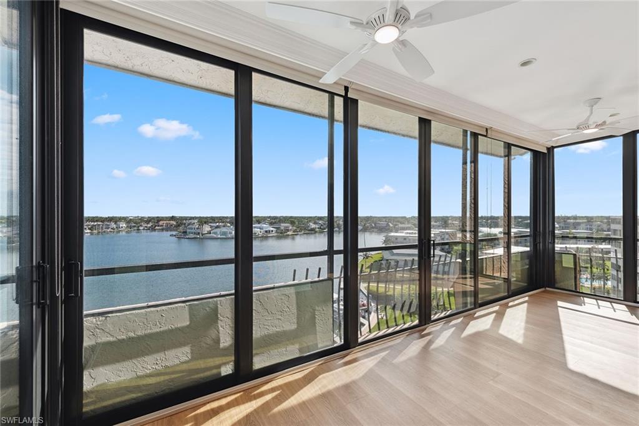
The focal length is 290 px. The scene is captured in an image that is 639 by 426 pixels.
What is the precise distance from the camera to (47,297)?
4.95ft

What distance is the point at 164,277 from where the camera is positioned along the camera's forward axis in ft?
6.60

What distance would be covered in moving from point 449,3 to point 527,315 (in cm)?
395

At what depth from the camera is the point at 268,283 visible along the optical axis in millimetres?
2393

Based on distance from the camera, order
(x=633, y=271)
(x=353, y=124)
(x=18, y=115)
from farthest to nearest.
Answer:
(x=633, y=271) > (x=353, y=124) > (x=18, y=115)

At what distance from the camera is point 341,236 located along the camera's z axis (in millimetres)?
2754

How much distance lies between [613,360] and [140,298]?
3.92m

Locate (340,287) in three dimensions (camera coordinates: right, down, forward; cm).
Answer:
(20, 70, 276)

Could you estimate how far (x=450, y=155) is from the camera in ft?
12.0

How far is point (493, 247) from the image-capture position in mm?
4359

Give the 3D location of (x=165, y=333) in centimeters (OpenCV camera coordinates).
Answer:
(-105, 82, 200)

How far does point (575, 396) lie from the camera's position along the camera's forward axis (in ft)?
6.88

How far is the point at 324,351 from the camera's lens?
8.70ft

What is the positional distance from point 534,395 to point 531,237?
370 cm

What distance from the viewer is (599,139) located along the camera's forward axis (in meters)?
4.52

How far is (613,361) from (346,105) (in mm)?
3290

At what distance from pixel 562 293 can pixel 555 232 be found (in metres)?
1.02

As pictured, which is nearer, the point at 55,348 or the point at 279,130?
the point at 55,348

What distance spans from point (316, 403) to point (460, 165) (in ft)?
10.5

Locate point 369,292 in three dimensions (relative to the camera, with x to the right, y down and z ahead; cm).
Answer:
(51, 81, 299)

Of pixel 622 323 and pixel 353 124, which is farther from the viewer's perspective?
pixel 622 323

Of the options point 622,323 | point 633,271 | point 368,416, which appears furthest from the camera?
point 633,271

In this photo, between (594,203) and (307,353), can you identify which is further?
(594,203)
